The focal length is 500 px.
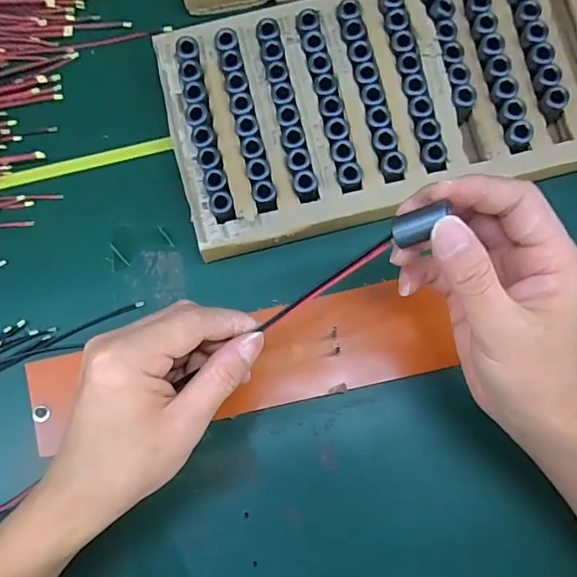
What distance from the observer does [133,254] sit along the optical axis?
0.397 m

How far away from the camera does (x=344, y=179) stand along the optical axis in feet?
1.232

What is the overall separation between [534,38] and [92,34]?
0.346 metres

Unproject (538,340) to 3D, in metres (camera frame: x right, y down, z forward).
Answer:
(0.125, 0.029, 0.249)

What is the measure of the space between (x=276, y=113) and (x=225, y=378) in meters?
0.215

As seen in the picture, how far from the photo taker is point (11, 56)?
445 mm

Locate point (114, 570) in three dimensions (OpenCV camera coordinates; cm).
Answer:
(-12.6, 20.4, 32.8)

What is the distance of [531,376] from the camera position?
0.822ft

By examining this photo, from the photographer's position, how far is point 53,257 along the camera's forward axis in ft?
1.303

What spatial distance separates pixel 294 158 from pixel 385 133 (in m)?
0.068

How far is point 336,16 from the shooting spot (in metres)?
0.411

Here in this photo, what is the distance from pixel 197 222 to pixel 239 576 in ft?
0.850

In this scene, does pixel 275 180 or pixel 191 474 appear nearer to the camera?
pixel 191 474

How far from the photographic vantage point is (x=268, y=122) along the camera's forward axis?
0.391 meters

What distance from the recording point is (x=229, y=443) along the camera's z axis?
1.147 ft

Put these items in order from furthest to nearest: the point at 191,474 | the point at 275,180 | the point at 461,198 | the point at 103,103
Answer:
the point at 103,103
the point at 275,180
the point at 191,474
the point at 461,198

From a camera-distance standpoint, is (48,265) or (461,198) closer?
(461,198)

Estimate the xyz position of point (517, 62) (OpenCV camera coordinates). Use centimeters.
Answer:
(17.0, -16.1, 40.4)

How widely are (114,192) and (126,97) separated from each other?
85 millimetres

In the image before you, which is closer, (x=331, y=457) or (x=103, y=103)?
(x=331, y=457)

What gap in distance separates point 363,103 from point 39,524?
0.345 m

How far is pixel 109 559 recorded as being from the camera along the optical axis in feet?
1.082

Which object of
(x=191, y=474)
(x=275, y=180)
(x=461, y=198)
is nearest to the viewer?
(x=461, y=198)
